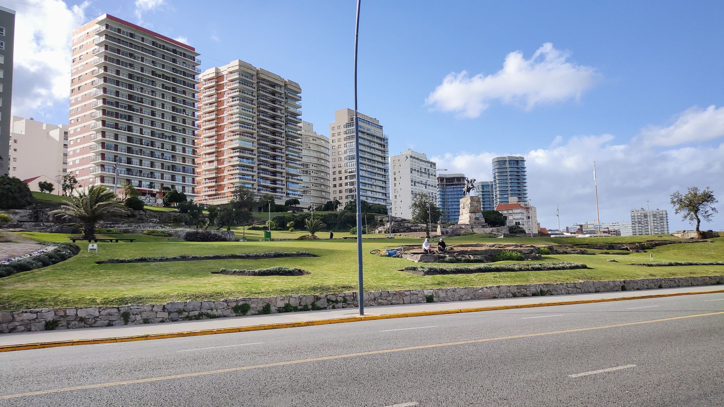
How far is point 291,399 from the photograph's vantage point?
5621mm

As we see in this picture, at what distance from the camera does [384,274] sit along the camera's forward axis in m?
23.5

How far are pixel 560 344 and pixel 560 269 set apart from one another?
20.6m

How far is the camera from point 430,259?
1116 inches

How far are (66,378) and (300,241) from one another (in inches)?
1651

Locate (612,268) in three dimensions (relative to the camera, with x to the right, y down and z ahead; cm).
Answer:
(1722, 450, 2886)

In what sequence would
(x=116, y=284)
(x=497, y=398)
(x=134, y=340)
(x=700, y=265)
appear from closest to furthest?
1. (x=497, y=398)
2. (x=134, y=340)
3. (x=116, y=284)
4. (x=700, y=265)

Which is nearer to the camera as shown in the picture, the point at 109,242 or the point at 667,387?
the point at 667,387

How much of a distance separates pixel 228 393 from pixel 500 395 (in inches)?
148

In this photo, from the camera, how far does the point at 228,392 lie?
19.5ft

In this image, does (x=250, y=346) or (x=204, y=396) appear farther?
(x=250, y=346)

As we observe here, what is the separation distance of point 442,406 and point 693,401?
3248mm

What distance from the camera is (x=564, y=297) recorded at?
21016 mm

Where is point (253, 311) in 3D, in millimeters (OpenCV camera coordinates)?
(-4223, 4188, 16312)

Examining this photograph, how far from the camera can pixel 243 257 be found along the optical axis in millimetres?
28438

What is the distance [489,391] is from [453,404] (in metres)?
0.74

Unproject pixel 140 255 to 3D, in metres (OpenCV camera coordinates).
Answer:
(-15.03, 3.51, 28.48)

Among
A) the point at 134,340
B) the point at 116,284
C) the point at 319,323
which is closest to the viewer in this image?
the point at 134,340

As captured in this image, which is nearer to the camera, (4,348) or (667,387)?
(667,387)

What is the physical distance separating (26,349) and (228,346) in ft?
18.1

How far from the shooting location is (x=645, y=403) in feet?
17.6

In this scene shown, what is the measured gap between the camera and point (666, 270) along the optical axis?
29250 millimetres

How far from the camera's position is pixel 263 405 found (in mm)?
5449
